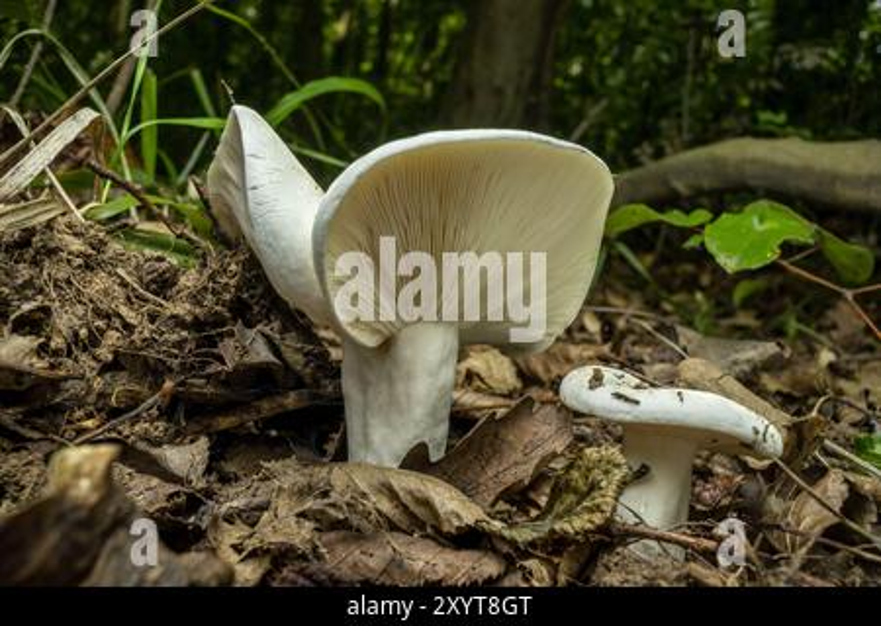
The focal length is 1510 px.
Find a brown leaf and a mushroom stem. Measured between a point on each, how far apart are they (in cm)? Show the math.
Brown leaf: pixel (400, 562), depth: about 34.2 cm
Mushroom stem: pixel (400, 394), depth: about 39.4 cm
Difference in the image plane: about 3.5 cm
Depth difference = 39.4 - 34.2 = 5.2 cm
Straight-line distance = sqrt(difference in the image plane^2 + depth difference^2) = sqrt(3.5^2 + 5.2^2) = 6.3 cm
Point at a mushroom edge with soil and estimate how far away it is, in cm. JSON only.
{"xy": [666, 437], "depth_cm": 37.9}
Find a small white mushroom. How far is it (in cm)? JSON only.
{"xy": [439, 223], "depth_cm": 39.0}
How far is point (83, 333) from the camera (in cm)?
41.2
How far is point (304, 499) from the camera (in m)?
0.363
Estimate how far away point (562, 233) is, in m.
0.402
